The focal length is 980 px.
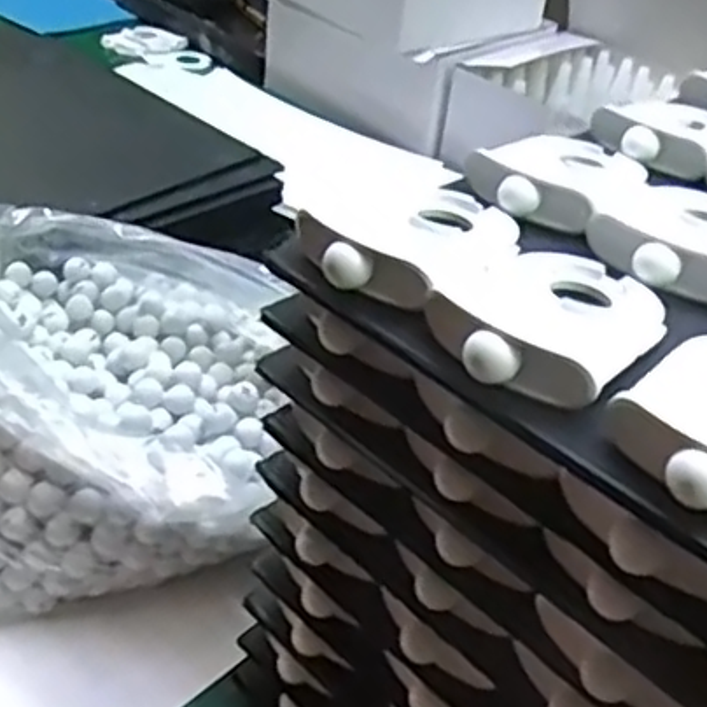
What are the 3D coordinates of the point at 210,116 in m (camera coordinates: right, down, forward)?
(-0.164, -0.273, 1.111)

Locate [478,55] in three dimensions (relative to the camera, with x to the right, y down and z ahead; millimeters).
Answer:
(118, -280, 900)

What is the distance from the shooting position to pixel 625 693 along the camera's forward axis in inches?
11.61

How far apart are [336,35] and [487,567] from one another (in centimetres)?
76.4

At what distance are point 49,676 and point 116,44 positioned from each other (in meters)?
0.794

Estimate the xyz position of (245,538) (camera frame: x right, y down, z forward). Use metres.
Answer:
(-0.053, 0.090, 0.492)

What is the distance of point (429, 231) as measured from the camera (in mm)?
340

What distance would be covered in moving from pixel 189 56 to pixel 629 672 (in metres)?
0.949

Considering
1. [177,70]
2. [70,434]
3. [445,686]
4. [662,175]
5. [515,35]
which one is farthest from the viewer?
[177,70]

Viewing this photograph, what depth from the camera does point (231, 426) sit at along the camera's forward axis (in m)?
0.544

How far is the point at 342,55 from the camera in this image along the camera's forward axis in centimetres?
96.7

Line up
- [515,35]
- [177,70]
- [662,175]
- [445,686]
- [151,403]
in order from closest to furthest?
[445,686], [662,175], [151,403], [515,35], [177,70]

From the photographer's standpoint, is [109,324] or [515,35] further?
[515,35]

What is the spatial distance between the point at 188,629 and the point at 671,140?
334 millimetres

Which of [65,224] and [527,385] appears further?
[65,224]

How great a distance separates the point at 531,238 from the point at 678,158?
0.357 feet

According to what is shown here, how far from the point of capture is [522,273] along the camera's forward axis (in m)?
0.322

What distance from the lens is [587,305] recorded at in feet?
1.027

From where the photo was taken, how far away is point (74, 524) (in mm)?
472

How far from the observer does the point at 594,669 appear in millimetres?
297

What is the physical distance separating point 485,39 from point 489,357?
70.8cm

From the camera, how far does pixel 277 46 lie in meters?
1.024
